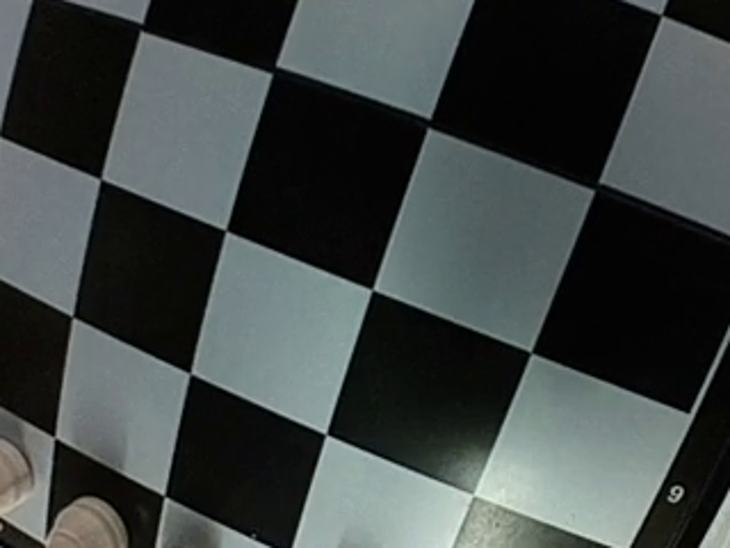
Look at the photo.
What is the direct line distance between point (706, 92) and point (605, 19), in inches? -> Approximately 0.8 inches
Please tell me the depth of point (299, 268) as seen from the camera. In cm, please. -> Approximately 15.0 centimetres
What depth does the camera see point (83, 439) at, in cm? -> Approximately 17.4 centimetres
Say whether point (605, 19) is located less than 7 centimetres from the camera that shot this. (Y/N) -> N
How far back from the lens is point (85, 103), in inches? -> Approximately 6.2 inches
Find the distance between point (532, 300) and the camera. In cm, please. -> Approximately 13.8 centimetres
